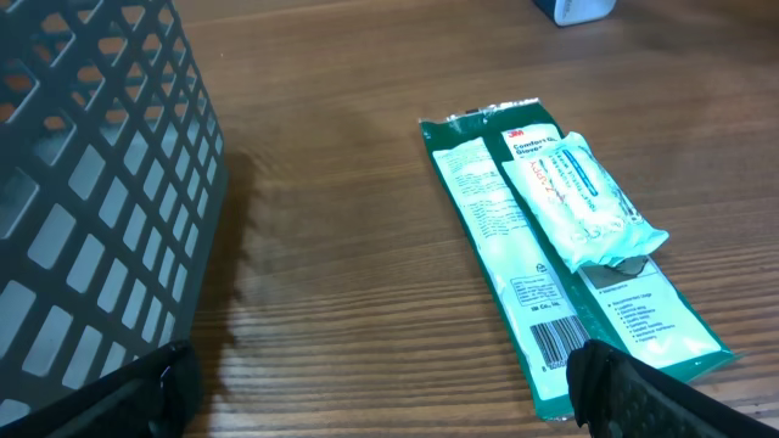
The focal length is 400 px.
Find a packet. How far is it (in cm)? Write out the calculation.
Pixel: (597, 226)
Opposite edges: (541, 224), (603, 169)
Size in the image = √((603 - 541)² + (224 - 169)²) = 83 px
Physical size ≈ 6.6 cm
Depth = focal length × physical size / size in the image = 400 × 6.6 / 83 = 31.8 cm
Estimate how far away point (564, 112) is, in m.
0.429
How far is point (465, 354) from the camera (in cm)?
28.5
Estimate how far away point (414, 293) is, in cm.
31.6
